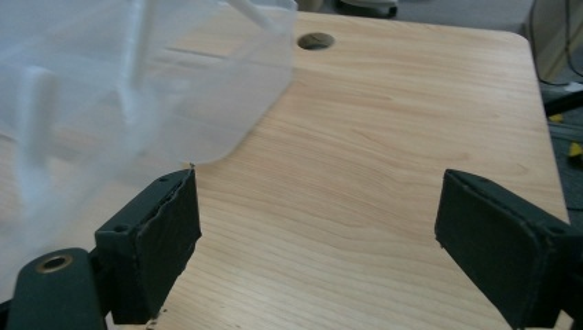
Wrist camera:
Question: If I'm looking through this camera, how far away is point x=387, y=184, in centimetres? No need to be exact.
Answer: 24 centimetres

Question: Could you estimate how far point x=224, y=222 is from the camera, in centimetres? No need to be exact.
Answer: 22 centimetres

Question: the depth at point x=473, y=44, in centimetres? No need to be exact.
Answer: 38 centimetres

Question: Let me check the distance from point x=224, y=222 to point x=380, y=96. Answer in centimetres. No need to be exact.
Answer: 21 centimetres

Question: Tell me the distance from the viewpoint to point x=404, y=227. Answer in centimetres. No need to be exact.
Answer: 21 centimetres

Question: Depth estimate for point x=380, y=96, please. Answer in centimetres. No need to be exact.
Answer: 32 centimetres

